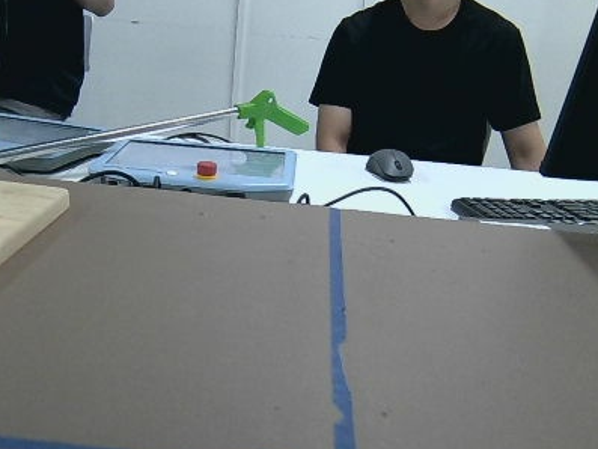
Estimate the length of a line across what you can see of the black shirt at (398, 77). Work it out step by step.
Actual span ≈ 49.5 cm
Edges: (318, 76), (532, 81)
Span in the image = √((532 − 318)² + (81 − 76)²) = 214 px
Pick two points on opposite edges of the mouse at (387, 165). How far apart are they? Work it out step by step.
Actual span ≈ 7.7 cm
Edges: (366, 165), (411, 165)
Span in the image = 411 − 366 = 45 px
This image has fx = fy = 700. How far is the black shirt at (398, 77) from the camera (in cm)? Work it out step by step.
Distance from the camera = focal length × actual span ÷ span in the image = 700 × 49.5 ÷ 214 = 161.9 cm
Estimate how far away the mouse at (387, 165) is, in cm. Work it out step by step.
Distance from the camera = focal length × actual span ÷ span in the image = 700 × 7.7 ÷ 45 = 119.8 cm
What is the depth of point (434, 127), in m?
1.63
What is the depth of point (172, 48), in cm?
243.9
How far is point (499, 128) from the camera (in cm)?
164.7
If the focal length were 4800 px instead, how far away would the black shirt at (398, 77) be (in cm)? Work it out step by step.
Distance from the camera = focal length × actual span ÷ span in the image = 4800 × 49.5 ÷ 214 = 1110.3 cm
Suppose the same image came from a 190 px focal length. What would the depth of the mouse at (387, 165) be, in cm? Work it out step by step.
Distance from the camera = focal length × actual span ÷ span in the image = 190 × 7.7 ÷ 45 = 32.5 cm
